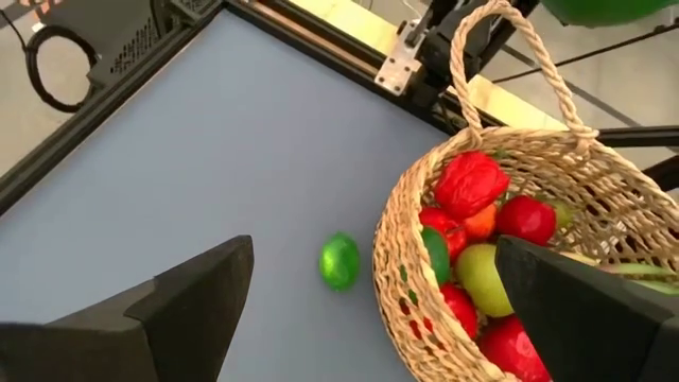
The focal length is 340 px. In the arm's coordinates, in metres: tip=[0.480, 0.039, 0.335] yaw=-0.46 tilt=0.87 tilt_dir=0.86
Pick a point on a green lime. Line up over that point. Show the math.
Green lime: pixel (341, 259)
Going straight down, the gripper lands at: (268, 341)
Gap right in the image ≈ 0.071 m
Gap up in the image ≈ 0.089 m
Image right, in the arm's axes = (cos(yaw), sin(yaw)) = (cos(-0.46), sin(-0.46)) = (0.896, -0.444)
Image up, in the arm's axes = (-sin(yaw), cos(yaw)) = (0.444, 0.896)
Move = gap right × image right + gap up × image up = 0.071 × (0.896, -0.444) + 0.089 × (0.444, 0.896) = (0.103, 0.048) m
Goal = tip + move = (0.480, 0.039) + (0.103, 0.048) = (0.583, 0.087) m
Distance to move = √(0.103² + 0.048²) = 0.114 m
Lined up before moving (within 0.02 m)? 0.114 ≥ 0.02, so no
